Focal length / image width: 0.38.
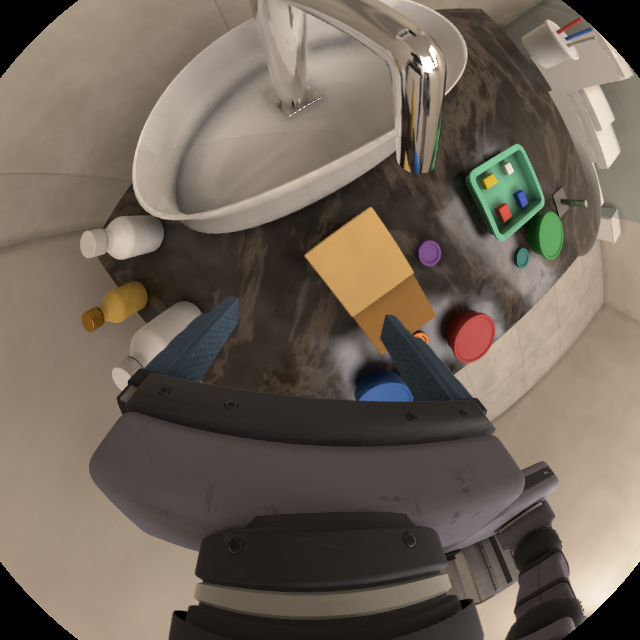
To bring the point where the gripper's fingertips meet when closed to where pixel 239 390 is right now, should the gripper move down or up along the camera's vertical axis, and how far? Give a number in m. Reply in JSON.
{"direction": "down", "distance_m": 0.025}

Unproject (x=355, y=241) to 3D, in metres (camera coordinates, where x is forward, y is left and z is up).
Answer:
(0.273, -0.042, 0.092)

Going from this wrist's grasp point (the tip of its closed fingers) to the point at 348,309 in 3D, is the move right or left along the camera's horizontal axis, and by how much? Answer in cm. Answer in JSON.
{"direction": "right", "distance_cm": 4.3}

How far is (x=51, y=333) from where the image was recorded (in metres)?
0.35

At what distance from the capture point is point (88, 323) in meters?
0.22

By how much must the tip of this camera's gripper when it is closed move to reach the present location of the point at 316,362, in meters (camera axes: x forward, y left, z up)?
(0.192, -0.001, -0.072)

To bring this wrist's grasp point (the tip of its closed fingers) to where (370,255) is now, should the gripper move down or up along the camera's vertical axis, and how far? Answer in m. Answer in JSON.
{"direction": "up", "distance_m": 0.076}

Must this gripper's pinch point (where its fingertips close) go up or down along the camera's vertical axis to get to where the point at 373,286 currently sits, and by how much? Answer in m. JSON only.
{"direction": "up", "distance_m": 0.040}

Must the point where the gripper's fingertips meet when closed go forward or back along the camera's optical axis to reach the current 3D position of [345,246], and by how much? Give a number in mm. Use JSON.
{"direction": "forward", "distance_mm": 66}

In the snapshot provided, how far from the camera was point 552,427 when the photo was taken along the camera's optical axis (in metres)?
1.14

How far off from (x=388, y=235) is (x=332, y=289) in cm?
9.6

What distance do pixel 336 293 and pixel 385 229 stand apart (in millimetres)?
99

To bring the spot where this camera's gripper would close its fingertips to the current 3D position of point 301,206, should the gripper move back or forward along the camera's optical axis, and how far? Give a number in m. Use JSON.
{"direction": "forward", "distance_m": 0.082}

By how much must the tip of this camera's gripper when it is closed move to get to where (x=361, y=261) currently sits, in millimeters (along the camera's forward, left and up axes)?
(74, -57, 69)

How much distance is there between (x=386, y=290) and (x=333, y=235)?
0.314ft

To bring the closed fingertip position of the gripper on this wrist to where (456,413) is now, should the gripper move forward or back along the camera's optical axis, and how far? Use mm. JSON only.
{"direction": "back", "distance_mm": 133}

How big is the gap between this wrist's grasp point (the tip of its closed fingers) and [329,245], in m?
0.11

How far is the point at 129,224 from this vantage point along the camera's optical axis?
0.739 ft

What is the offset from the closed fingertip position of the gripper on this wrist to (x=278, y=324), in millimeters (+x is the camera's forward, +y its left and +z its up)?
(163, 57, -8)

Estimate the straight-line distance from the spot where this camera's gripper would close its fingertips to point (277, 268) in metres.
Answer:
0.16
